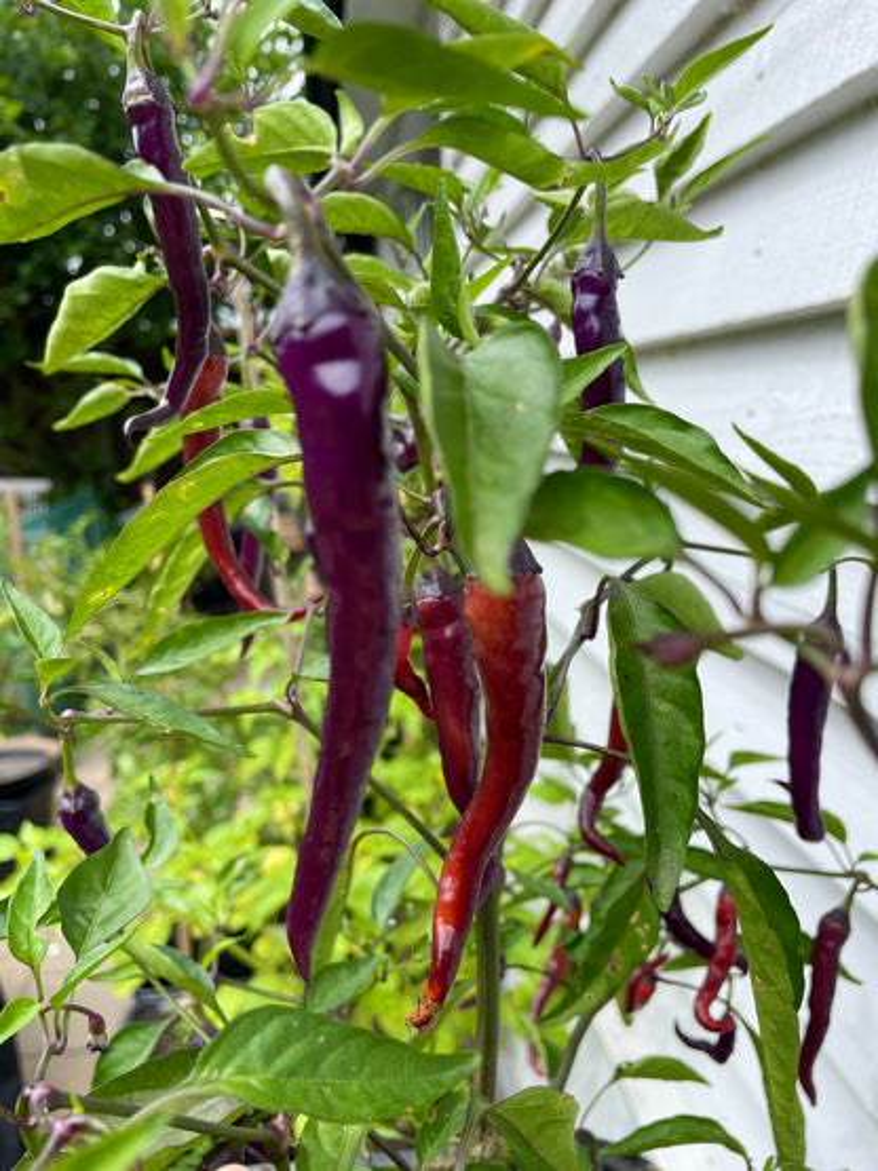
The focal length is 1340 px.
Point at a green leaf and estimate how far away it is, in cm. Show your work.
Pixel: (771, 984)
Endpoints: (708, 819), (796, 1165)
Span in the image = sqrt((796 - 708)^2 + (1165 - 819)^2) = 357 px
Real span: about 7.9 cm
Distance = focal length * real span / span in the image = 1340 * 7.9 / 357 = 29.7 cm
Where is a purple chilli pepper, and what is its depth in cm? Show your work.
Pixel: (342, 534)
Endpoints: (298, 186), (304, 977)
Span in the image = sqrt((304 - 298)^2 + (977 - 186)^2) = 791 px
Real span: about 12.0 cm
Distance = focal length * real span / span in the image = 1340 * 12.0 / 791 = 20.3 cm
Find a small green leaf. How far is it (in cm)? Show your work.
Pixel: (159, 712)
Endpoints: (77, 684), (252, 754)
Span in the image = sqrt((252 - 77)^2 + (754 - 684)^2) = 188 px
Real span: about 4.4 cm
Distance = focal length * real span / span in the image = 1340 * 4.4 / 188 = 31.4 cm
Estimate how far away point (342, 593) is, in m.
0.21
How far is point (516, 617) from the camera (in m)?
0.25
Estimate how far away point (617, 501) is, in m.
0.20
